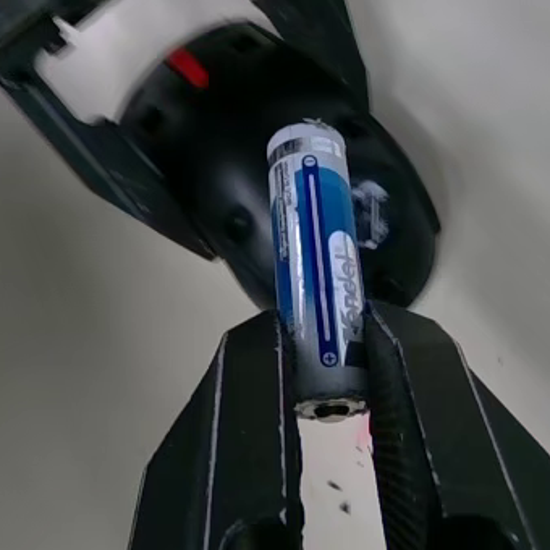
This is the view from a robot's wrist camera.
[INFO] the battery camera depth: 0.101 meters.
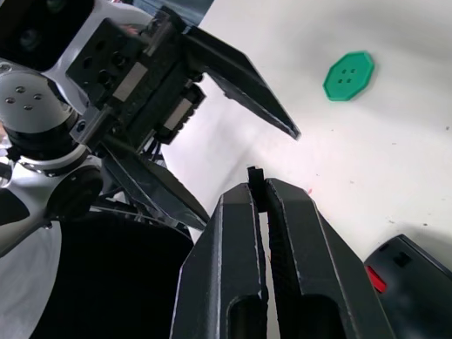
[INFO] the green toothed disc camera depth: 0.286 meters.
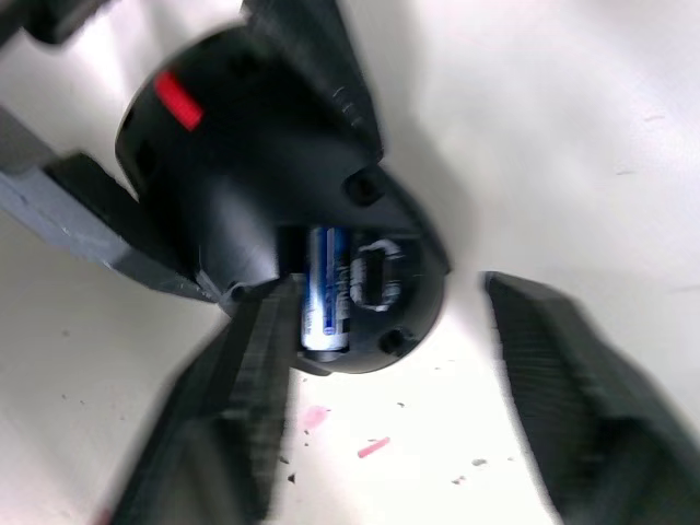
[INFO] the battery camera depth: 0.112 meters.
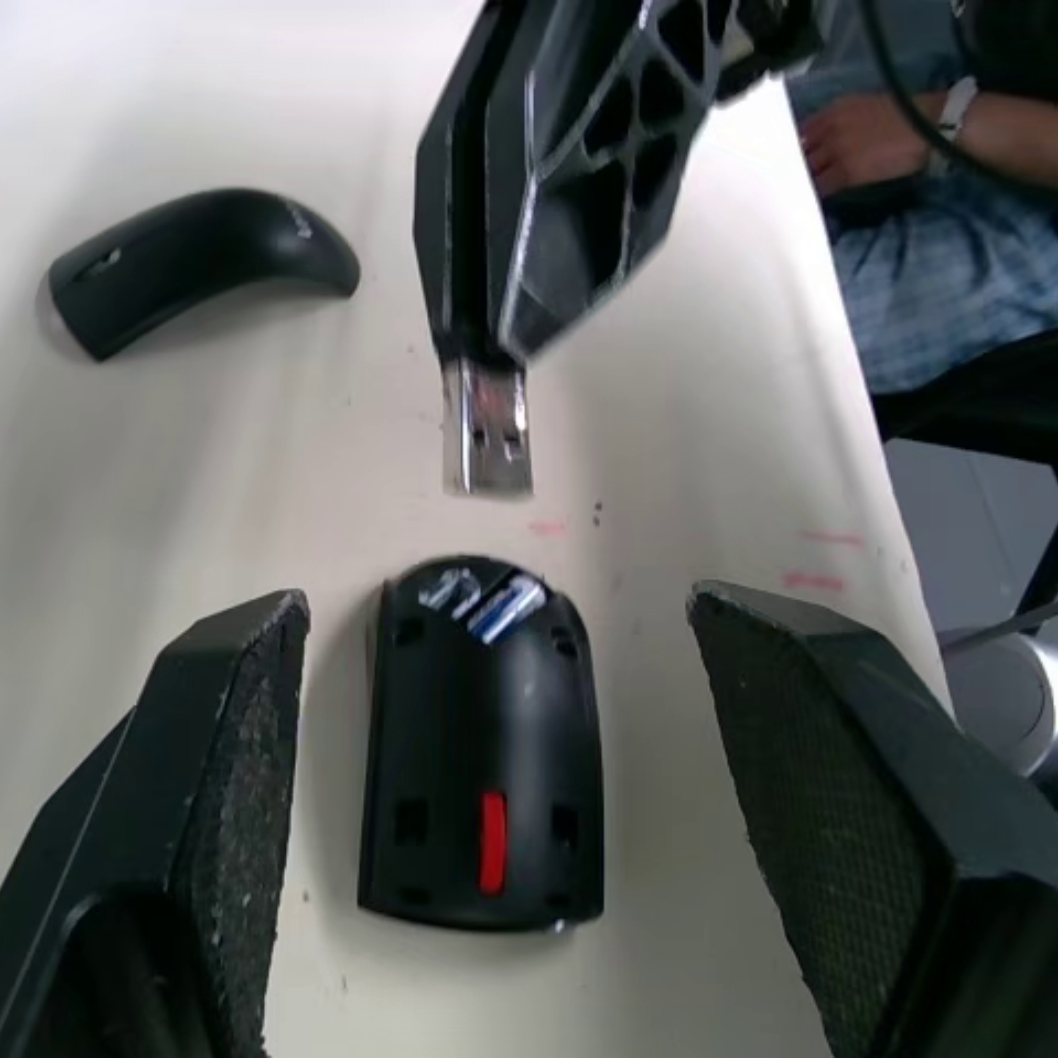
[INFO] the receiver camera depth: 0.092 meters.
